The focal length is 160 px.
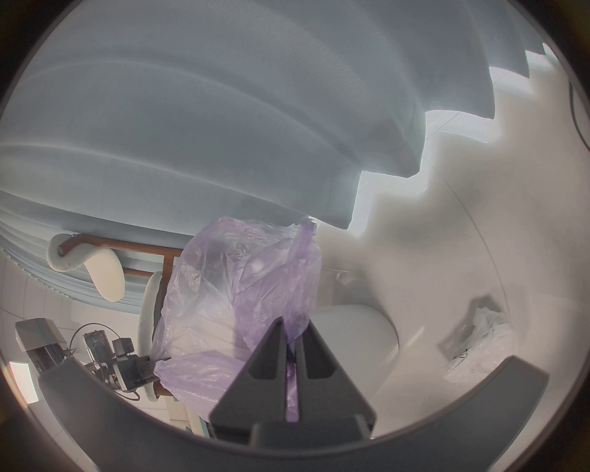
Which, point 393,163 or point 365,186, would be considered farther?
point 365,186

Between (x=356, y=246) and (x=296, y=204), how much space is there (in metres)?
0.189

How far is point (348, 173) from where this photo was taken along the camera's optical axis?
1.006 ft

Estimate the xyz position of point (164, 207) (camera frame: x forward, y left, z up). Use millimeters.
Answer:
(277, 275, 60)

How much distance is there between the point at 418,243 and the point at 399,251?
38 millimetres

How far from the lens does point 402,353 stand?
21.8cm

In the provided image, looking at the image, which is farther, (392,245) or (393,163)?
(392,245)

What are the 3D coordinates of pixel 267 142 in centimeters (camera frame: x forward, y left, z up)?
(20.8, 3.9, 13.5)

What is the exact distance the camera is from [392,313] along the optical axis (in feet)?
0.845

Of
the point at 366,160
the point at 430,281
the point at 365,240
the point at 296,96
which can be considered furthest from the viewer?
the point at 365,240

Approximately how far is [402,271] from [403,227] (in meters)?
0.086

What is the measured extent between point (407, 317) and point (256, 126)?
0.401 m

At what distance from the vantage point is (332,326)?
0.198 meters

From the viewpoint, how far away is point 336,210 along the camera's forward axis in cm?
31.4

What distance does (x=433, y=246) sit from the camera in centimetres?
22.5

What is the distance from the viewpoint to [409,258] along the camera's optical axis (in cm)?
25.7

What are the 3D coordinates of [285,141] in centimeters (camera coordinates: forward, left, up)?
(22.2, 1.4, 14.5)

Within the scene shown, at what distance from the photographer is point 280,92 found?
0.170 meters

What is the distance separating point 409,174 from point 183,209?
0.458 m

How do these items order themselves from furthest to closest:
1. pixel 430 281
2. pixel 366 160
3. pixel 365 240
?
pixel 365 240 → pixel 366 160 → pixel 430 281

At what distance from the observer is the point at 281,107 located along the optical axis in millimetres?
195

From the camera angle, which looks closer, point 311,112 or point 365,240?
point 311,112

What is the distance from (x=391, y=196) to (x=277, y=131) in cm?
26.3
